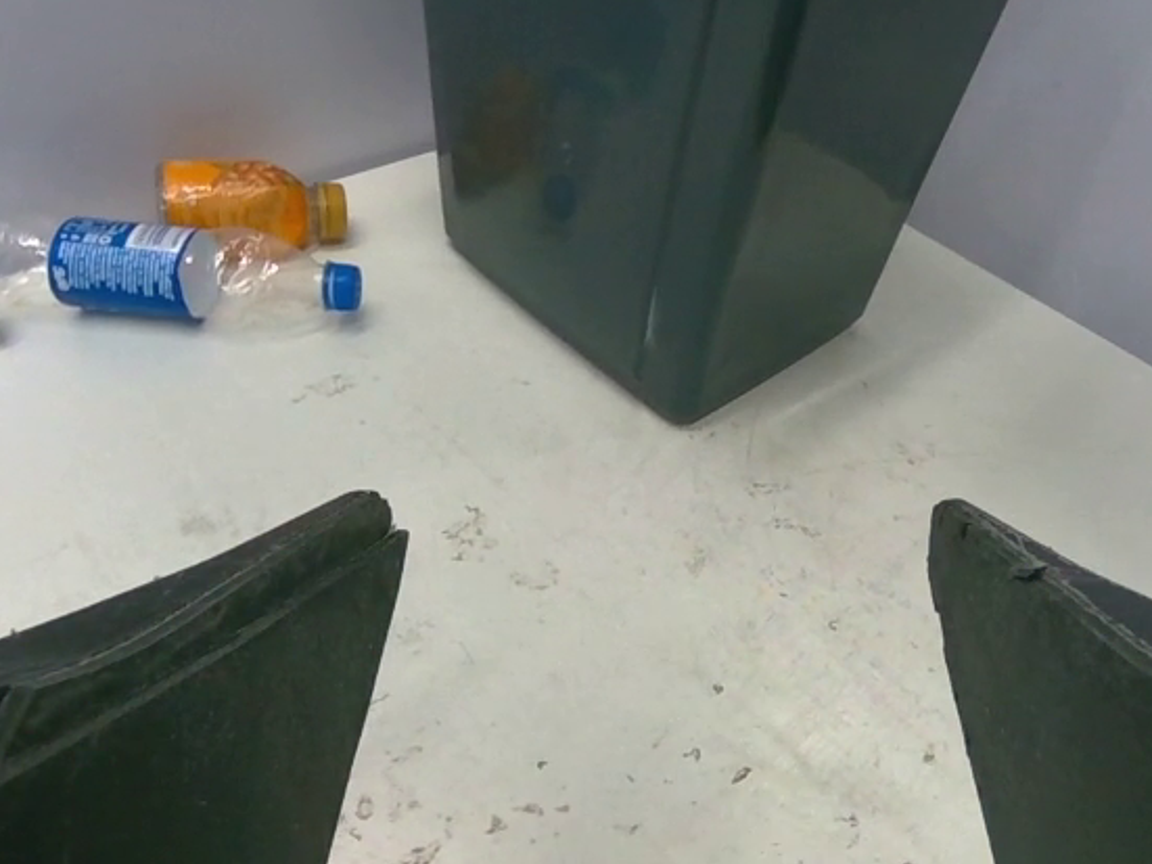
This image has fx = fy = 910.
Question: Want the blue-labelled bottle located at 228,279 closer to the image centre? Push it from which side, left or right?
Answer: left

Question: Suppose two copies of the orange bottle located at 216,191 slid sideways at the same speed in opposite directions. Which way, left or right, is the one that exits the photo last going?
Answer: right

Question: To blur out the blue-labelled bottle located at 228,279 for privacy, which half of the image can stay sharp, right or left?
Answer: right

